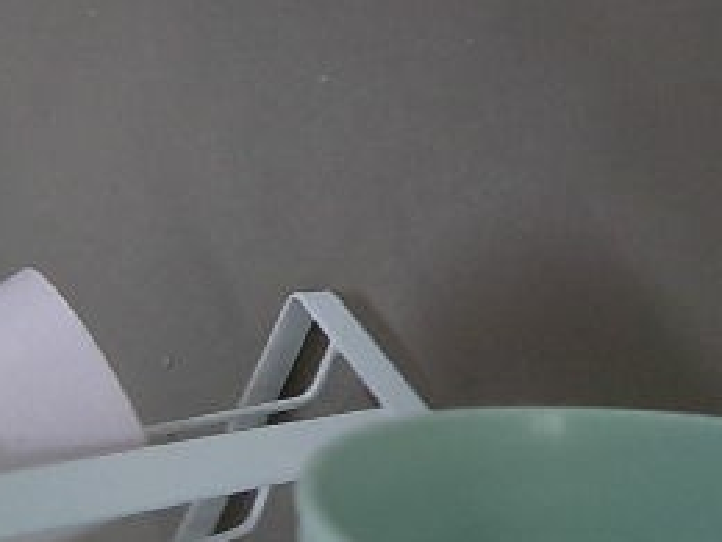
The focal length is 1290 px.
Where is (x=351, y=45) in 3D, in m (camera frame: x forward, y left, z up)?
(0.419, 0.003, 0.072)

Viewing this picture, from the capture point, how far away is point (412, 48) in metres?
0.395

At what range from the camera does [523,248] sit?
365 millimetres

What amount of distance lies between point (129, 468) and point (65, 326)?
44 millimetres

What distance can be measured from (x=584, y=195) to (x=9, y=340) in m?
0.155

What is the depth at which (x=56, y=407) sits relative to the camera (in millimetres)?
343

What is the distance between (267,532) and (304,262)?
100 millimetres

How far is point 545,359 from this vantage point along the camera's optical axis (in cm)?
36.0

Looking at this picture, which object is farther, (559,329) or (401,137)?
(401,137)

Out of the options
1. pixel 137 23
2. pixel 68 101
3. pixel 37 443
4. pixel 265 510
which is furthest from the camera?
pixel 68 101

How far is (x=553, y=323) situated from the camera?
0.356 m

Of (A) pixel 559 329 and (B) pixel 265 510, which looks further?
(B) pixel 265 510

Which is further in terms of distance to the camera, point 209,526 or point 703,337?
point 209,526

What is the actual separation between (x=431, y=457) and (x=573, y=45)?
176 mm

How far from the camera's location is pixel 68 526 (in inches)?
12.28

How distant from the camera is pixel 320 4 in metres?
0.429

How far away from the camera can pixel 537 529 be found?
0.675ft

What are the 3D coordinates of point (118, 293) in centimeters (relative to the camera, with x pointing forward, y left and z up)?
(53.9, 9.7, -0.9)

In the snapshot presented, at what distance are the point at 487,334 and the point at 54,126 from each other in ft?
0.883

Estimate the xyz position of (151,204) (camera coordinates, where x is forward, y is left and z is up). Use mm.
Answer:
(515, 80, 26)

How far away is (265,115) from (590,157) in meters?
0.149

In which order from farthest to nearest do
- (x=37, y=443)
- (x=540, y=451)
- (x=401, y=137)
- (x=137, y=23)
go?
(x=137, y=23), (x=401, y=137), (x=37, y=443), (x=540, y=451)

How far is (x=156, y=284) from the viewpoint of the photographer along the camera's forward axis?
0.517 meters
